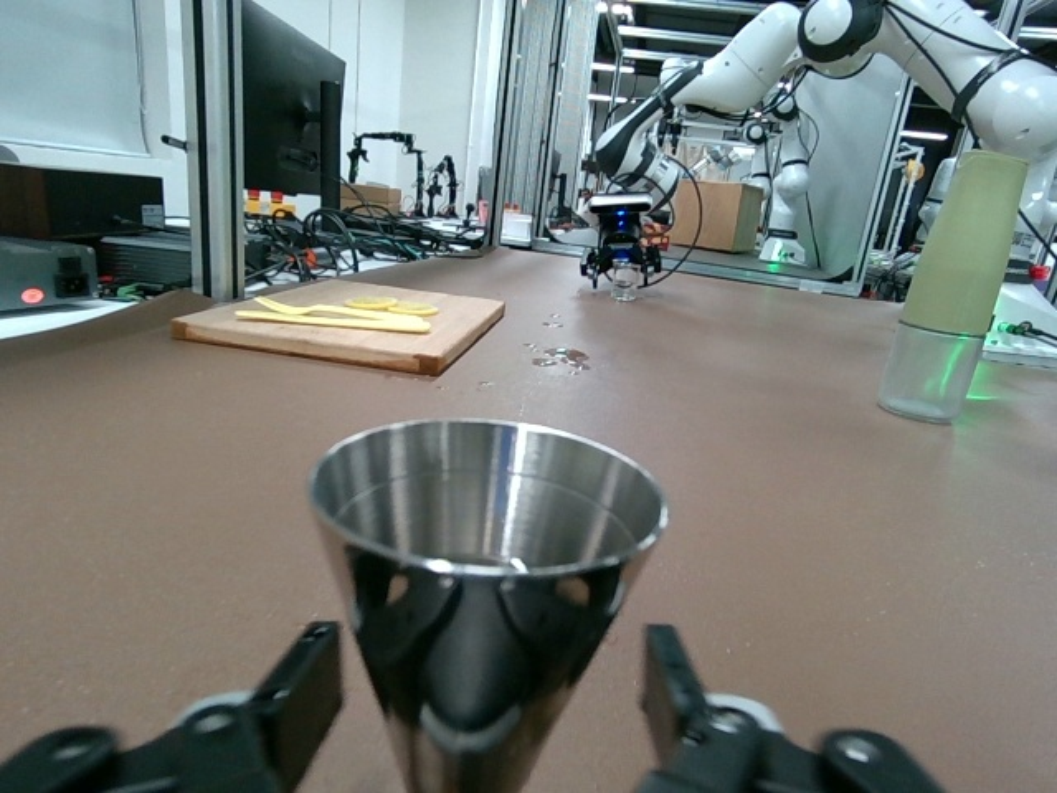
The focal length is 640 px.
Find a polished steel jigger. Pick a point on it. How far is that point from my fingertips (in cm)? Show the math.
Where the fingertips would meet: at (494, 645), depth ≈ 16.4 cm
Polished steel jigger: at (488, 570), depth ≈ 6.8 cm
Ahead = object depth - fingertip depth = 6.8 - 16.4 = -9.6 cm
Right of the fingertips ≈ 0.5 cm
Down from the fingertips ≈ -4.4 cm
Distance = √(ahead² + right² + down²) = √((-9.6)² + 0.5² + (-4.4)²) = 10.6 cm
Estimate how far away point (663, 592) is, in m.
0.271
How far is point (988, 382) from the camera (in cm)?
80.5
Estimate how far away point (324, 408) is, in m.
0.433
